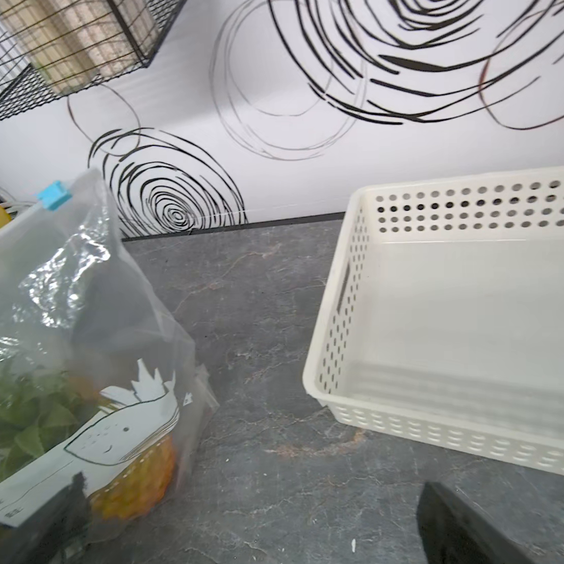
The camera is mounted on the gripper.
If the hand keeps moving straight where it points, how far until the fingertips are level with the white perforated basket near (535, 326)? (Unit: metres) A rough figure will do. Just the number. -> 0.22
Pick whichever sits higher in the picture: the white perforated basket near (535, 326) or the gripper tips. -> the white perforated basket near (535, 326)
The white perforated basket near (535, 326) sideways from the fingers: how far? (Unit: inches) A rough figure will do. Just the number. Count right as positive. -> 10
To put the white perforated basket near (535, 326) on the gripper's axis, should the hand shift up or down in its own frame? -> down
